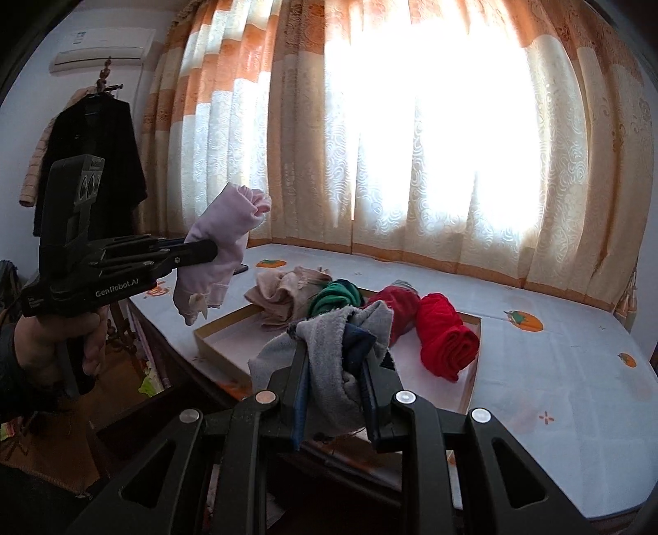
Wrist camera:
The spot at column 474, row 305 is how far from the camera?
41.7 centimeters

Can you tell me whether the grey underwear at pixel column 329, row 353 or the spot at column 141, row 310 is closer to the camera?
the grey underwear at pixel column 329, row 353

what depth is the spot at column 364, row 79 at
51.3 centimeters

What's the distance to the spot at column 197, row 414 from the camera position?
6.5 centimeters

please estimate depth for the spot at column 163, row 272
15.3 centimeters

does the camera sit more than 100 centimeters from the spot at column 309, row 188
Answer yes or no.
no

